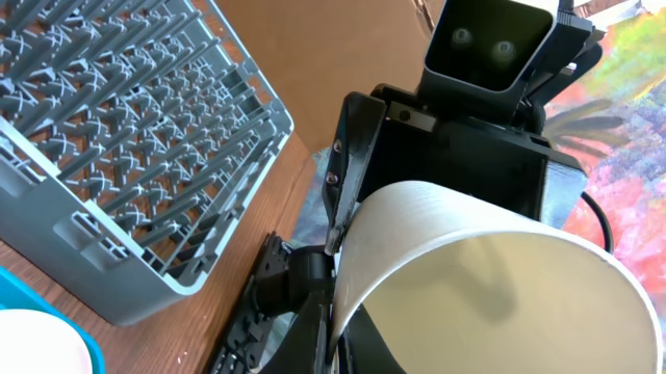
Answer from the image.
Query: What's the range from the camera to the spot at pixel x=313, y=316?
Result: 7.6 cm
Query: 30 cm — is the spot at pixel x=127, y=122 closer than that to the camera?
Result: nope
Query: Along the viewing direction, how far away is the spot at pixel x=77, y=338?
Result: 28.4 cm
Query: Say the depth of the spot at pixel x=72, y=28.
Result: 44.8 cm
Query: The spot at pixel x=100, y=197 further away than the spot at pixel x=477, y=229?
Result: yep
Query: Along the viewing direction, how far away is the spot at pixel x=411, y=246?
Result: 7.1 cm
